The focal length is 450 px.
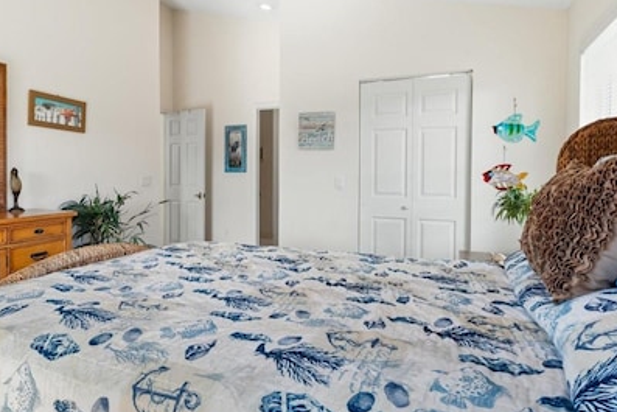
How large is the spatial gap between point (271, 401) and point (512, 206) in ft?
7.76

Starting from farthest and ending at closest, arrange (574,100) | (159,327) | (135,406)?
(574,100), (159,327), (135,406)

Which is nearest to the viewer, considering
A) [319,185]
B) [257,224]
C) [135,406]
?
[135,406]

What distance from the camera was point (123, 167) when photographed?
167 inches

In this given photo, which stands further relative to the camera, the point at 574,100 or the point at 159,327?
the point at 574,100

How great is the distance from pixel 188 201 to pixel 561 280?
4.75 metres

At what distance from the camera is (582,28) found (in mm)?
3187

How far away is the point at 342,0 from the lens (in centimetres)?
413

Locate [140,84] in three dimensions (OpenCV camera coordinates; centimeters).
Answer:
(-173, -124, 440)

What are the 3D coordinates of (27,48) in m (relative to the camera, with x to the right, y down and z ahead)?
(-2.17, -1.21, 3.17)

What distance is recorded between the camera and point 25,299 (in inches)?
48.0

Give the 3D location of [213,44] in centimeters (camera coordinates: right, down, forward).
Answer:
(-118, -198, 533)

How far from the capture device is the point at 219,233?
554cm

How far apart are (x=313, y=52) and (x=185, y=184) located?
2303 mm

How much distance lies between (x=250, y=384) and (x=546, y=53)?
3.76m

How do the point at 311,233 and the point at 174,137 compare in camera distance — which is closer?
the point at 311,233

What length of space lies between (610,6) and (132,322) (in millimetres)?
2832

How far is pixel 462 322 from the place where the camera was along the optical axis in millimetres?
1211

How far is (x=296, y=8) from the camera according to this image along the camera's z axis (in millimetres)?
4231

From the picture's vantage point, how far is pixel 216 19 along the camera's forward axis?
5288 millimetres

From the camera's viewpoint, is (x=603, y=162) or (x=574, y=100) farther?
(x=574, y=100)

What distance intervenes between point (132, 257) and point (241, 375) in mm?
1214

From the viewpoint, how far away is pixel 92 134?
12.7 ft
